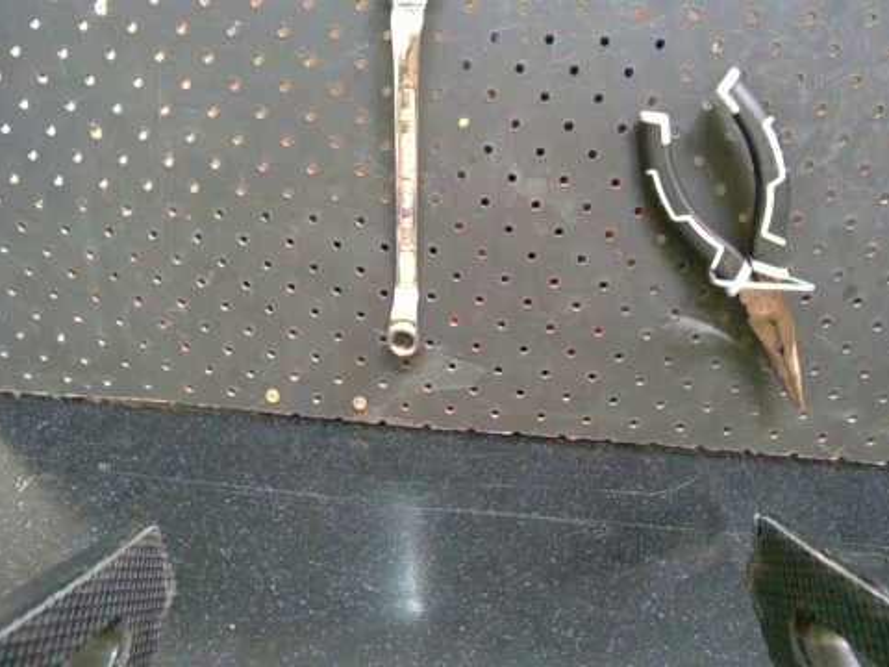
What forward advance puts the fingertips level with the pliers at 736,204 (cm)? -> 23.4 cm
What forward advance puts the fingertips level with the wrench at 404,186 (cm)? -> 23.2 cm
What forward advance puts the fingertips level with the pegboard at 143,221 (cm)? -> 24.3 cm
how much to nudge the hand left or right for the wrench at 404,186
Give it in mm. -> left by 35 mm
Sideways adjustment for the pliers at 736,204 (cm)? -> right by 13.0 cm
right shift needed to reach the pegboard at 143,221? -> nope
